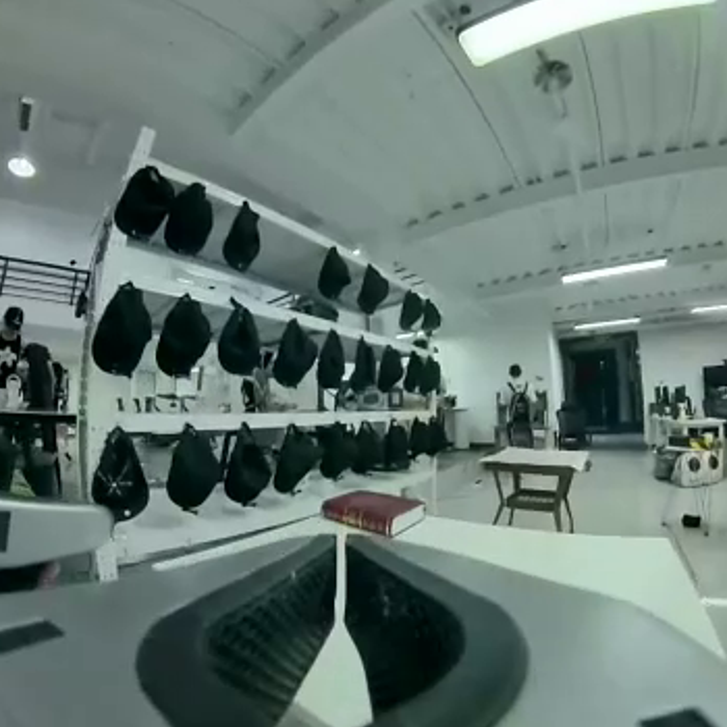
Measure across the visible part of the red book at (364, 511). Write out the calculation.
True size ≈ 24.6 cm
Edge pixels: (322, 504), (421, 521)
Size in the image = √((421 − 322)² + (521 − 504)²) = 100 px
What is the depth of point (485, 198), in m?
2.433
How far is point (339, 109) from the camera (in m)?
1.611
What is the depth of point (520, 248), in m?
3.177
